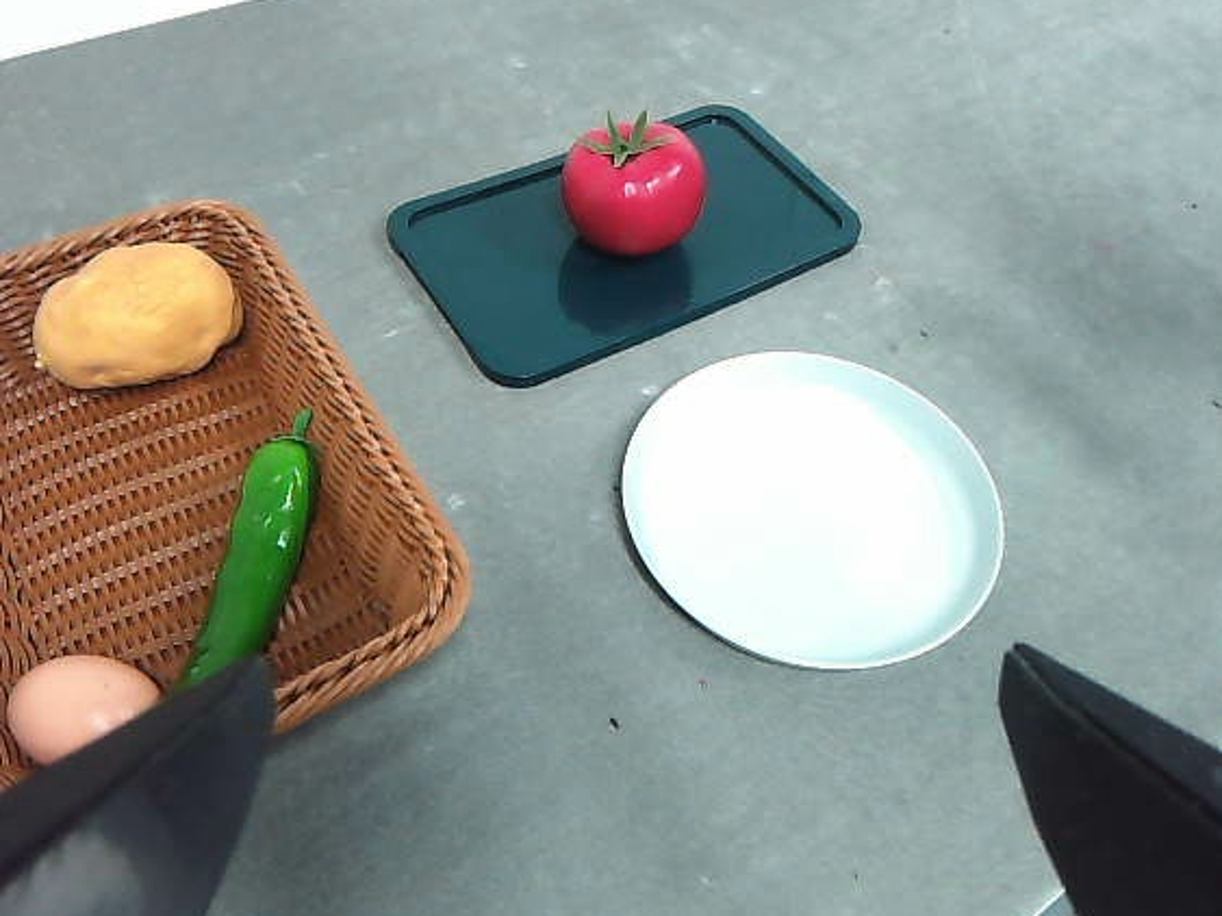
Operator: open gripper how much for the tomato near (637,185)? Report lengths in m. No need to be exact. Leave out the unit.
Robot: 0.08
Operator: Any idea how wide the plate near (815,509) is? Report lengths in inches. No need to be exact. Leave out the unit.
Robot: 7
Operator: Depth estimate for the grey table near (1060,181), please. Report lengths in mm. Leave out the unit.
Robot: 680
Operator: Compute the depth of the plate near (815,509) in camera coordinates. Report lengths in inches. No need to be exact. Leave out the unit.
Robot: 19
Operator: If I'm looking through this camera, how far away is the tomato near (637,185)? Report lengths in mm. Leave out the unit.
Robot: 549
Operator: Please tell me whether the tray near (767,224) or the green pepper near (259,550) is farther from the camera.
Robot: tray
